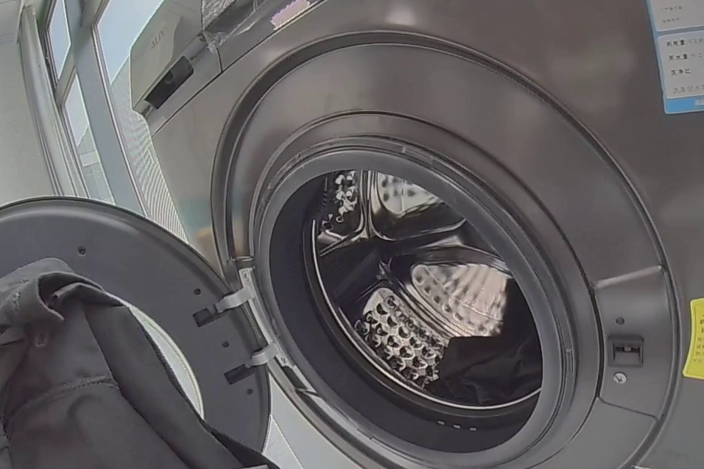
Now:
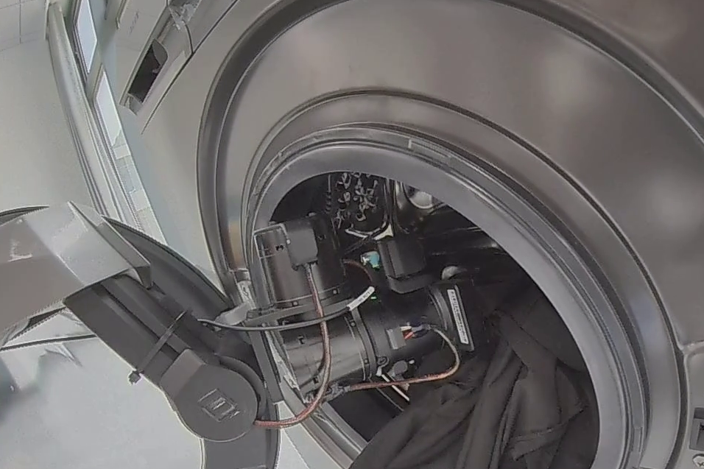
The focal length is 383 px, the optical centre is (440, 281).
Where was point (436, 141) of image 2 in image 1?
[421, 148]
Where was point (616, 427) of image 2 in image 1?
[555, 356]
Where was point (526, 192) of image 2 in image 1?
[482, 182]
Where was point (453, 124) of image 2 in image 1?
[433, 137]
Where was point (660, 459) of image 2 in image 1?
[591, 381]
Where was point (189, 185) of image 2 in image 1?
[201, 184]
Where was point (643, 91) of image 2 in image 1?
[552, 115]
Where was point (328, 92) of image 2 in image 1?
[339, 111]
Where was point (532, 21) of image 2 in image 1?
[485, 71]
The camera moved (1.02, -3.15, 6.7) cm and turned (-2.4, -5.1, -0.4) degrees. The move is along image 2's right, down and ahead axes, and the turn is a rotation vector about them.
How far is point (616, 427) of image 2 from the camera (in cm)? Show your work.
In image 1: (555, 356)
Lens distortion: too large to triangulate
Depth by eye ≈ 17.0 cm
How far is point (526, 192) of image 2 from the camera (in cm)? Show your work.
In image 1: (482, 182)
Lens distortion: small
With the camera's turn undone = (482, 182) rotated by (2.4, 5.1, 0.4) degrees = (518, 164)
Parallax in y = 164 - 192 = -28 px
Pixels from centre = 164 - 281 = -117 px
Depth = (focal length · move down - pixels from centre · move ahead) / parallax = (383 · (-3.15) - (-117) · 6.7) / (-28) = (-1206.45 - (-783.9)) / (-28) = -422.55 / (-28) = 15.1 cm
